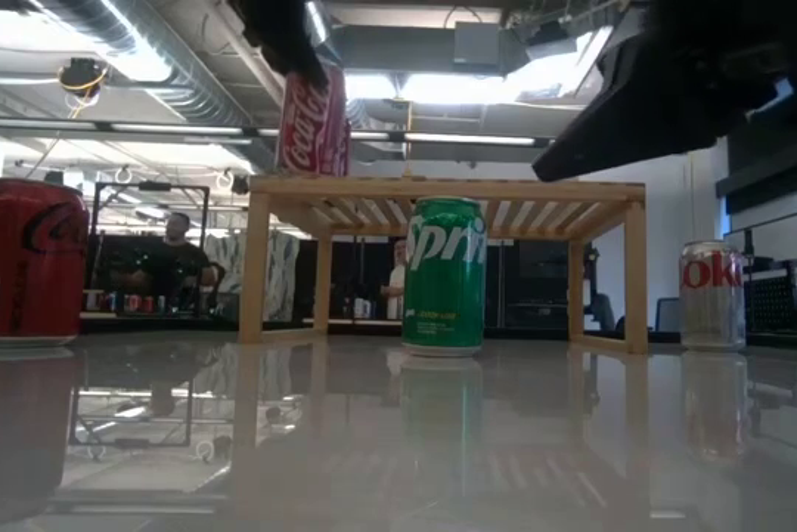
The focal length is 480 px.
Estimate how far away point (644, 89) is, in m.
0.225
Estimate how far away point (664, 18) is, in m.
0.243
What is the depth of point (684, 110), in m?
0.211
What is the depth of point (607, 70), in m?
0.255
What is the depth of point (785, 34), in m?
0.148
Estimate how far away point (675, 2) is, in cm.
24.4
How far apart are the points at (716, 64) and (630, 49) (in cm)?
4.1
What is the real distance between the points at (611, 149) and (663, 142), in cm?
2.3
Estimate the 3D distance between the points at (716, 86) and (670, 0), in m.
0.066
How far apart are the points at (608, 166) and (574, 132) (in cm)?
2.4
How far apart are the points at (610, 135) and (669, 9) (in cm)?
8.1
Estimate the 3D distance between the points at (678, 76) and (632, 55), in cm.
2.5
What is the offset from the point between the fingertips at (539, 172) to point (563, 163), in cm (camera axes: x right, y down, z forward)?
1.0, -0.3, -0.9
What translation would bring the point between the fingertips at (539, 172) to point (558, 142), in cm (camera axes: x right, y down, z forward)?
0.8, -1.3, -0.9
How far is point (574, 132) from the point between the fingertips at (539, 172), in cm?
2.7
